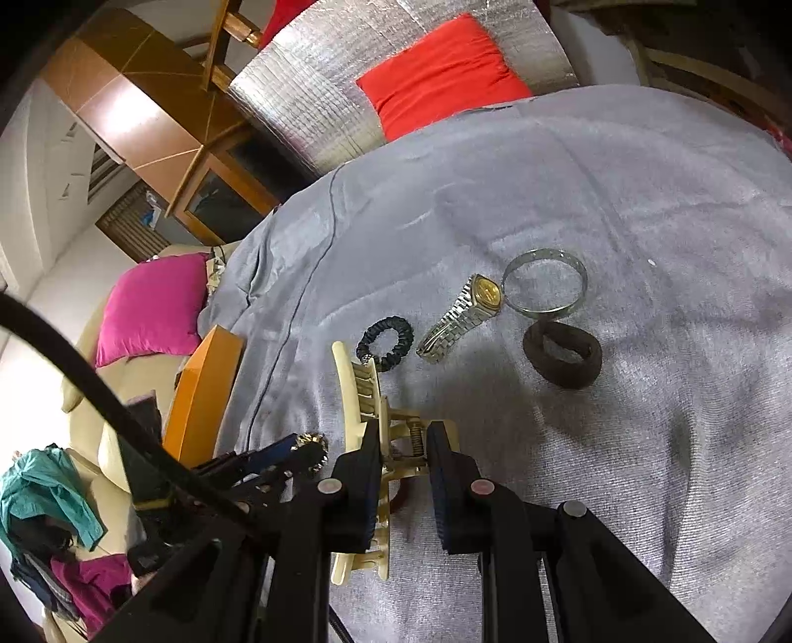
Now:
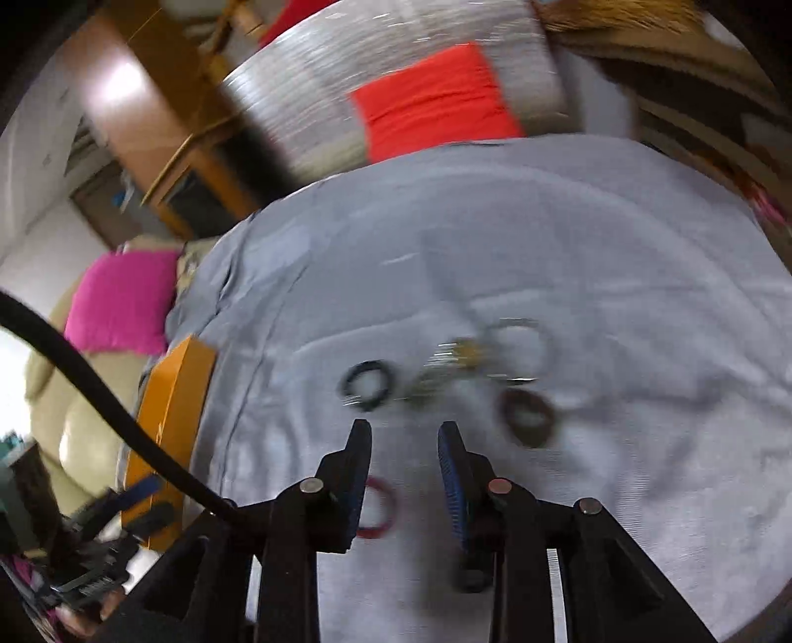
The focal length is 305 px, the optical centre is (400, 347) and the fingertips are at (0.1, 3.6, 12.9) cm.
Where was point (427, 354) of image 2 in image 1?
[447, 303]
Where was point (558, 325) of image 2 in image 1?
[586, 253]
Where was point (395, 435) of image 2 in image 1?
[416, 390]
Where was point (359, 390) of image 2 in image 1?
[377, 350]
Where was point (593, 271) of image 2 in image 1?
[618, 198]
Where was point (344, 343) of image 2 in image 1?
[362, 307]
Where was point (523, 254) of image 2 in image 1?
[542, 192]
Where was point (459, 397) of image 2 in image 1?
[481, 342]
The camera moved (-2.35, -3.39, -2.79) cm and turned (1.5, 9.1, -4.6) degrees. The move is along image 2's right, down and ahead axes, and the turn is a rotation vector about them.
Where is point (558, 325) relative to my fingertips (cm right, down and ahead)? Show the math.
Match in image 1: (586, 253)
Lens distortion: too large to triangulate
Depth by eye ≈ 22.9 cm
Right of the camera ≈ 13.1 cm
Down from the camera ≈ -1.9 cm
From the fingertips = (right, down, depth) - fingertips = (13.1, -1.9, 22.9) - (0.1, 3.6, 12.9) = (13.0, -5.5, 10.0) cm
Between the fingers? no
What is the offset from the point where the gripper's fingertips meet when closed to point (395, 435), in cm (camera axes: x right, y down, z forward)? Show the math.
Match in image 1: (416, 390)
Lens distortion: small
Corrected for the turn = (416, 390) rotated by (-1.5, -9.1, 4.6) degrees = (364, 398)
Parallax in y = 398 - 435 = -37 px
Pixels from centre = 398 - 347 = 51 px
Depth = (focal length * move down - pixels from centre * move ahead) / parallax = (305 * (-3.39) - 51 * (-2.79)) / (-37) = (-1033.95 - (-142.29)) / (-37) = -891.66 / (-37) = 24.1 cm
Right of the camera = (x - centre x) * depth / focal length = (395 - 400) * 24.1 / 305 = -0.4 cm
Down from the camera = (y - centre y) * depth / focal length = (435 - 347) * 24.1 / 305 = 7.0 cm
From the fingertips = (right, down, depth) - fingertips = (-0.4, 7.0, 24.1) - (0.1, 3.6, 12.9) = (-0.5, 3.4, 11.2) cm
Between the fingers? no
